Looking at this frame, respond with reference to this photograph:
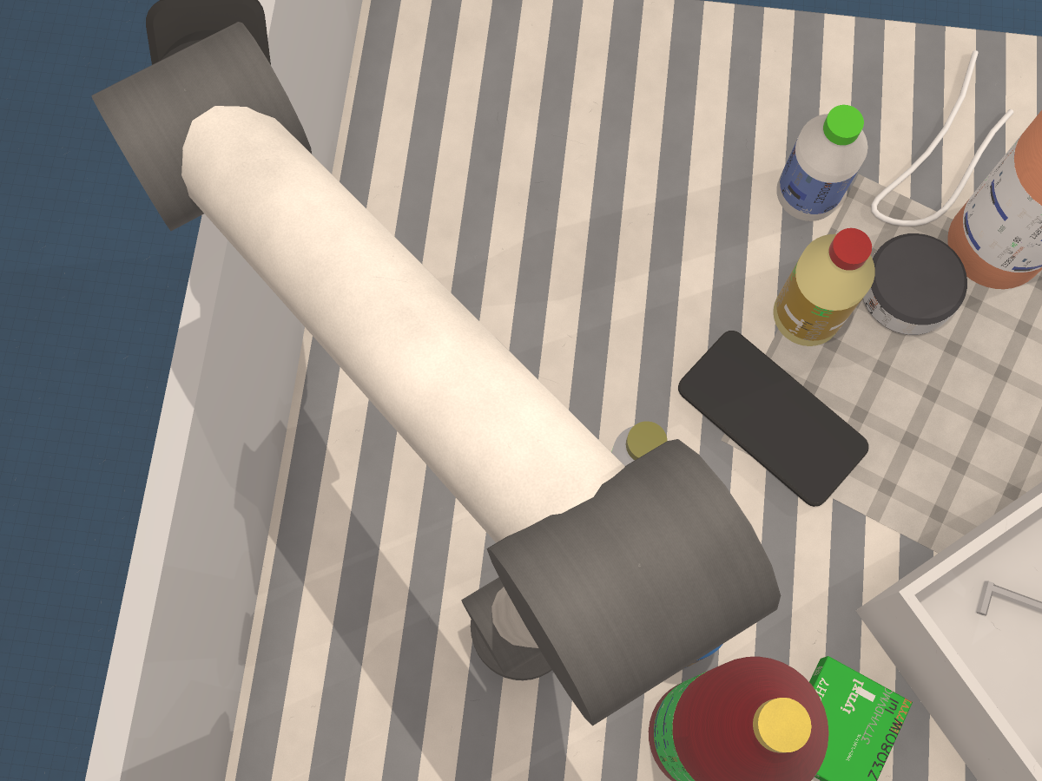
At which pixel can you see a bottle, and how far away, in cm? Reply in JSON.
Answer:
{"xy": [825, 287], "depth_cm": 98.5}

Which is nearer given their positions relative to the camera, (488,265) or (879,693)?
(879,693)

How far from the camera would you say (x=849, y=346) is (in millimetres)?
1094

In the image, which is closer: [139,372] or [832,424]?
[832,424]

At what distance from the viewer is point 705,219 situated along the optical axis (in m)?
1.128

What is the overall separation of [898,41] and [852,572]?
1.675 ft

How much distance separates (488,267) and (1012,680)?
559mm

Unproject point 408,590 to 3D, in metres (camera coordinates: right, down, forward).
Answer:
(-0.093, 0.166, 1.031)

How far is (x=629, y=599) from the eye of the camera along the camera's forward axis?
35.8 centimetres

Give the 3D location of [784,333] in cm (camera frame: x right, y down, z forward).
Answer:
(23.1, -5.0, 109.2)

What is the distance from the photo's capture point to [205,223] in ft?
2.692

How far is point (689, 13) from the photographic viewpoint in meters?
1.188

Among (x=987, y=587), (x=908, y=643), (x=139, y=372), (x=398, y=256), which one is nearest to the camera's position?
(x=398, y=256)

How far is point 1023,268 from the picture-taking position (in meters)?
1.063

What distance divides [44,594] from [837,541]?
43.78 inches

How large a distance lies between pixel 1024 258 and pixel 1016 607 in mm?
291

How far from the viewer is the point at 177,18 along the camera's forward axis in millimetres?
625

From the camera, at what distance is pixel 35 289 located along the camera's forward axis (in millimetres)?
1798
